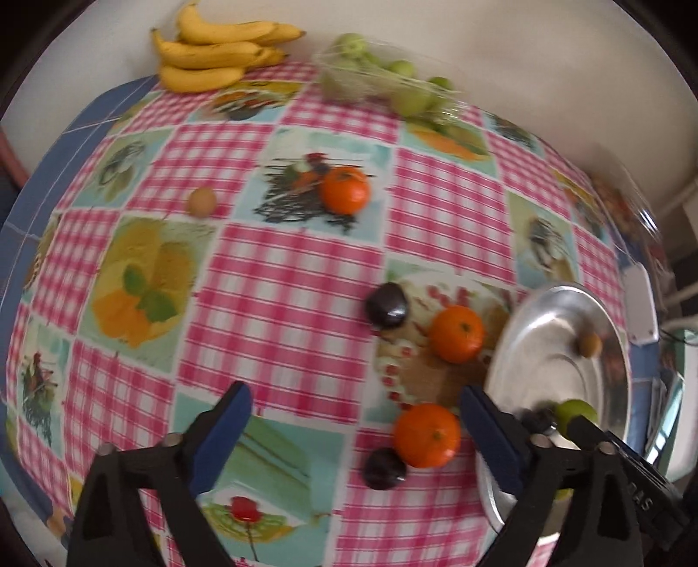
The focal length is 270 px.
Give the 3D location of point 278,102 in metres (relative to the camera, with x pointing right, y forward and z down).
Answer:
(-0.087, 0.232, -0.235)

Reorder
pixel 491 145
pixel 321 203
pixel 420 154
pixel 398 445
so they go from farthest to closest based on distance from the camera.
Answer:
pixel 491 145
pixel 420 154
pixel 321 203
pixel 398 445

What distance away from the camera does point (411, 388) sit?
0.552ft

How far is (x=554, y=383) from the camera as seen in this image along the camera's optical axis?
185 millimetres

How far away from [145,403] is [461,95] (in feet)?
1.327

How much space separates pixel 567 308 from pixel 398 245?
17.4cm

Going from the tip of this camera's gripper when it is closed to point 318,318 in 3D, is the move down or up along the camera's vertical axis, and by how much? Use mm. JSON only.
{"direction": "up", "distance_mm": 27}

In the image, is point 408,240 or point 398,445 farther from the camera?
point 408,240

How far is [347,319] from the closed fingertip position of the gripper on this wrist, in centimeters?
5.2

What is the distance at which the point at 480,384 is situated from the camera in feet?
0.577

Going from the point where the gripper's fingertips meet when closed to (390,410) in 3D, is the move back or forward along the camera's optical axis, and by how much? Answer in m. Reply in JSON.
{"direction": "forward", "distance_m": 0.032}

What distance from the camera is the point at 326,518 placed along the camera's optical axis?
133mm

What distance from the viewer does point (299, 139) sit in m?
0.216

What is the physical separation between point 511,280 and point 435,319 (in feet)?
0.321

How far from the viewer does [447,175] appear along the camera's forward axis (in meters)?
0.229

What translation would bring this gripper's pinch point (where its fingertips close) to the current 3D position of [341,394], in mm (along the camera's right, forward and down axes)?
(-7, 30, 20)

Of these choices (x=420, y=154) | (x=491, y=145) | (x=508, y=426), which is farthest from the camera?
(x=491, y=145)

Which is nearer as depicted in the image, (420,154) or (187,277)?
(187,277)

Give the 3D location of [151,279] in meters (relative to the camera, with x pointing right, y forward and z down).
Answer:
(-0.154, 0.161, -0.021)

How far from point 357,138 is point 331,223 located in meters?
0.108

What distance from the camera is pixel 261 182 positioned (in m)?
0.197

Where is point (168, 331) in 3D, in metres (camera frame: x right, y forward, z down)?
(-0.129, 0.153, 0.017)

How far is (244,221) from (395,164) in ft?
0.472

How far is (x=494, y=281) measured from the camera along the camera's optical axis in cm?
20.2

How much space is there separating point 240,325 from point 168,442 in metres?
0.107

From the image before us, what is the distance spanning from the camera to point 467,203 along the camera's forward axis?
0.222 metres

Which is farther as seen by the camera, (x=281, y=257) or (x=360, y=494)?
(x=281, y=257)
